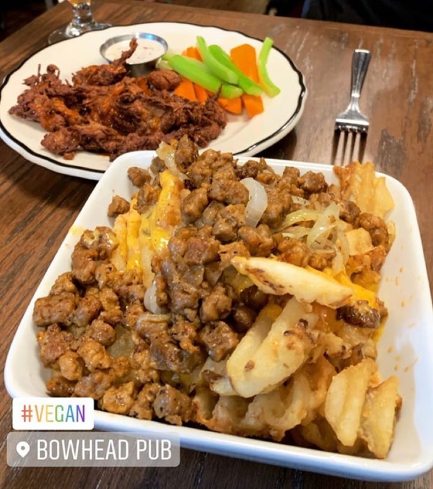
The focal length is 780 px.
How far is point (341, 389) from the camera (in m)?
0.334
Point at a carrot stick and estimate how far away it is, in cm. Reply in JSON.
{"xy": [251, 71], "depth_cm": 62.4}
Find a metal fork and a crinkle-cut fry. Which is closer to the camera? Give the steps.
Metal fork: pixel (356, 86), depth ≈ 59.0 cm
Crinkle-cut fry: pixel (293, 280), depth ≈ 33.0 cm
Compare the depths: 33.0 < 59.0
Answer: crinkle-cut fry
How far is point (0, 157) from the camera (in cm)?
55.6
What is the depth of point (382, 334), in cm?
38.0
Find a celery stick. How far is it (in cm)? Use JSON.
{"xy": [202, 76], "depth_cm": 62.4}
